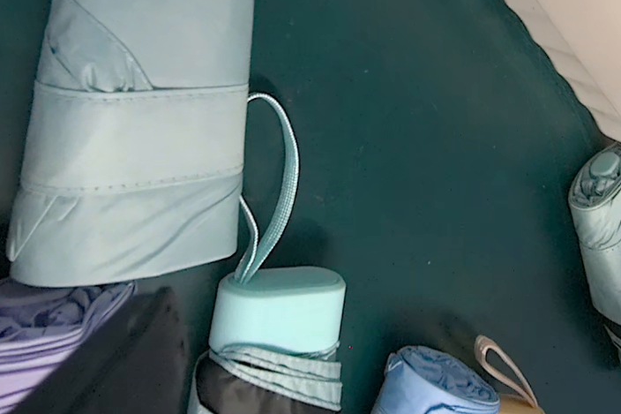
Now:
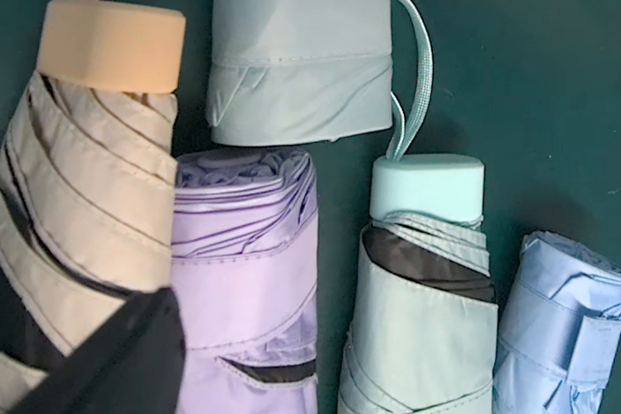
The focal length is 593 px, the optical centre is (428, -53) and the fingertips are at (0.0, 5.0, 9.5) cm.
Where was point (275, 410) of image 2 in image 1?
out of view
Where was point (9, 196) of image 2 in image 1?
out of view
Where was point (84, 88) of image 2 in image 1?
out of view
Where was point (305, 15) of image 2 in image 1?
[134, 136]
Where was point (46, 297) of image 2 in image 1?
out of view
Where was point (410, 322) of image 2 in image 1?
out of view
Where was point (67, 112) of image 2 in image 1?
out of view
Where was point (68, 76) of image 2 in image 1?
out of view
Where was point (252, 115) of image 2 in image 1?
[57, 251]
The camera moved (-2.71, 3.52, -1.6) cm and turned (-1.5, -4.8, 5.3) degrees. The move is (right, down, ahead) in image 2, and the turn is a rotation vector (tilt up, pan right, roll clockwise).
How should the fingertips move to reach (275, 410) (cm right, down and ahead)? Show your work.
In image 1: out of view, so can't triangulate
Depth by eye ≈ 19.9 cm
Right of the camera ≈ -5.1 cm
Down from the camera ≈ 14.5 cm
From the fingertips = (right, down, depth) - fingertips = (-5.1, 14.5, 19.9) - (0.0, 5.0, 9.5) = (-5.1, 9.5, 10.4) cm
Between the fingers? no
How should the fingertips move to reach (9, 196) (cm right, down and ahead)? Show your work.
In image 1: out of view, so can't triangulate
Depth by eye ≈ 17.2 cm
Right of the camera ≈ -12.2 cm
Down from the camera ≈ 6.7 cm
From the fingertips = (right, down, depth) - fingertips = (-12.2, 6.7, 17.2) - (0.0, 5.0, 9.5) = (-12.2, 1.7, 7.7) cm
Between the fingers? no
